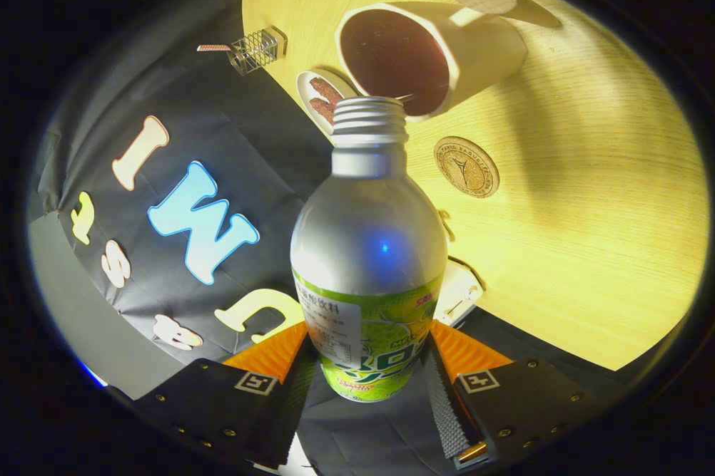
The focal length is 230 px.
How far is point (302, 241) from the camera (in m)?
0.081
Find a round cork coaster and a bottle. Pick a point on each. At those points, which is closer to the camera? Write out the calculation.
Round cork coaster: pixel (467, 167), depth ≈ 25.8 cm
Bottle: pixel (367, 261), depth ≈ 7.2 cm
Comparison: 7.2 < 25.8
Closer to the camera: bottle
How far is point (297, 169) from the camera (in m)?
0.646
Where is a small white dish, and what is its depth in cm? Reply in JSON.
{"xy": [310, 93], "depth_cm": 37.1}
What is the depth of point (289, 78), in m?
0.417
